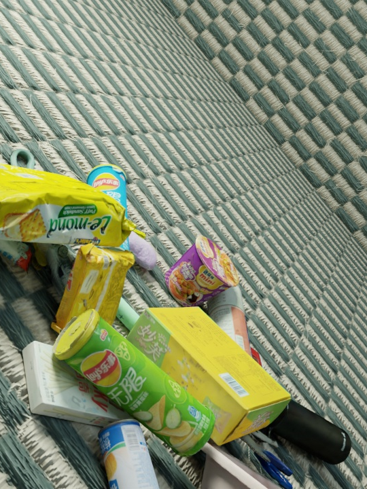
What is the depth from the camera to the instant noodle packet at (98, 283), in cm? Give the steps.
Edges: (89, 244), (58, 333)
Physical size across the line of sight ≈ 12.7 cm
Size in the image = √((89 − 58)² + (333 − 244)²) = 94 px
Focal length ≈ 620 px
Depth = focal length × physical size / size in the image = 620 × 12.7 / 94 = 83.8 cm
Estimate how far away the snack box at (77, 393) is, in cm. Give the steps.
Edges: (23, 349), (106, 425)
Physical size across the line of sight ≈ 13.8 cm
Size in the image = √((106 − 23)² + (425 − 349)²) = 113 px
Depth = focal length × physical size / size in the image = 620 × 13.8 / 113 = 75.7 cm
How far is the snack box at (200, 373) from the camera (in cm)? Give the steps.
Edges: (146, 309), (264, 427)
Physical size across the line of sight ≈ 24.5 cm
Size in the image = √((264 − 146)² + (427 − 309)²) = 167 px
Depth = focal length × physical size / size in the image = 620 × 24.5 / 167 = 91.0 cm
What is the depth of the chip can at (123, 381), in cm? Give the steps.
Edges: (65, 325), (204, 445)
Physical size across the line of sight ≈ 22.4 cm
Size in the image = √((204 − 65)² + (445 − 325)²) = 184 px
Depth = focal length × physical size / size in the image = 620 × 22.4 / 184 = 75.5 cm
